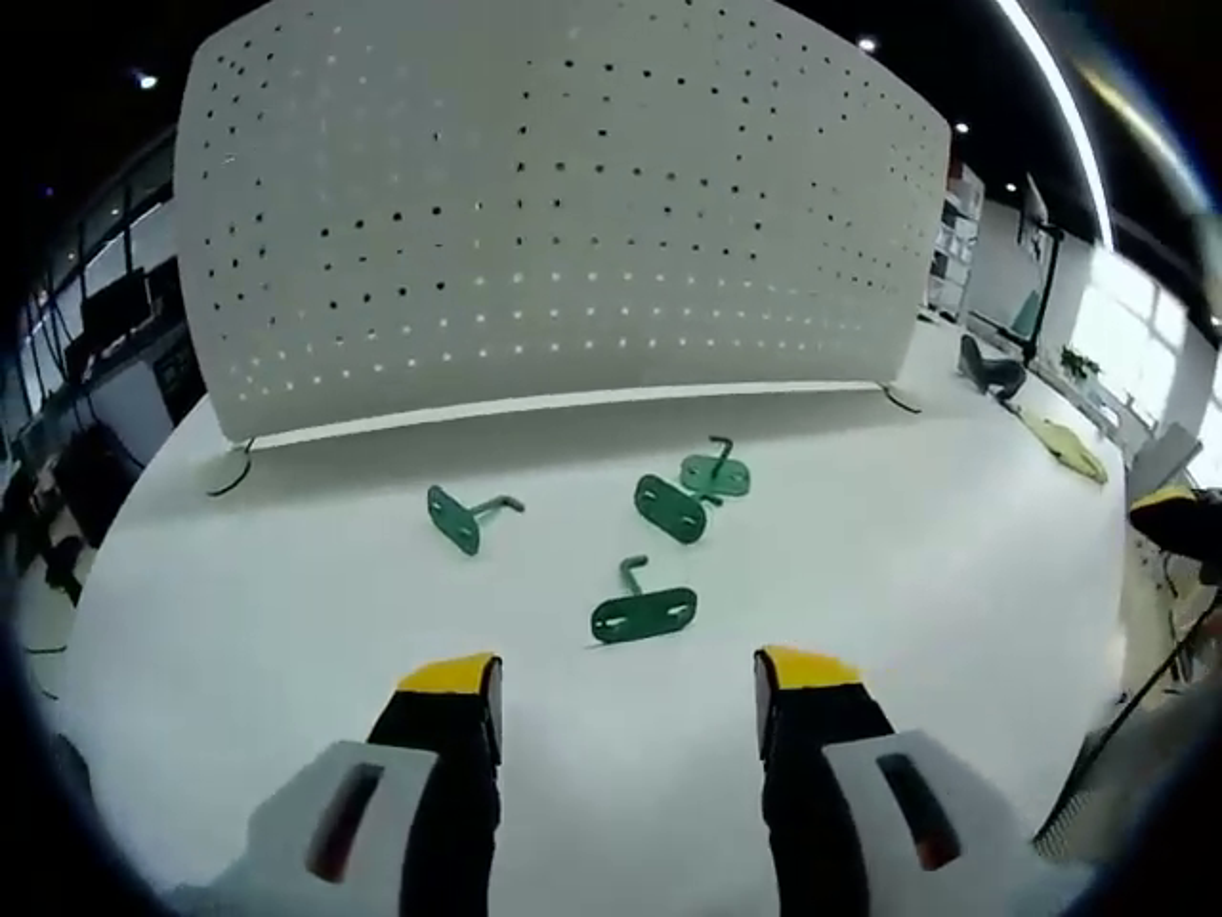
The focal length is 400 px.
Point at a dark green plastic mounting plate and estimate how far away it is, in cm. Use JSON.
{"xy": [663, 505], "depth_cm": 20.9}
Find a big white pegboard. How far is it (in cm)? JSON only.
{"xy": [451, 201], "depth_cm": 19.3}
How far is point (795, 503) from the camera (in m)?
0.238
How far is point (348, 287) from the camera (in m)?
0.201
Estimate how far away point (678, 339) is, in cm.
30.6
